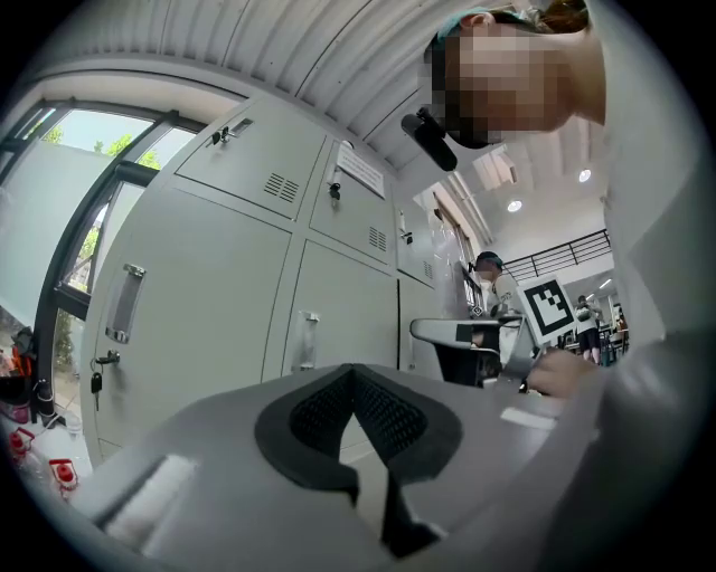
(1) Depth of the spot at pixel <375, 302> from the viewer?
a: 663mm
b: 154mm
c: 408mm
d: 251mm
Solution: c
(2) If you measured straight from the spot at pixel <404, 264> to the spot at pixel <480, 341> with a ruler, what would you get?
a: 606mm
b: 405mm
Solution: b
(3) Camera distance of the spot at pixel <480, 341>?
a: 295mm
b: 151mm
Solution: b
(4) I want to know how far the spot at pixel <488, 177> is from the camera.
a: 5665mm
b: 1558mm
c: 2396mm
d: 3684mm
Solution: d
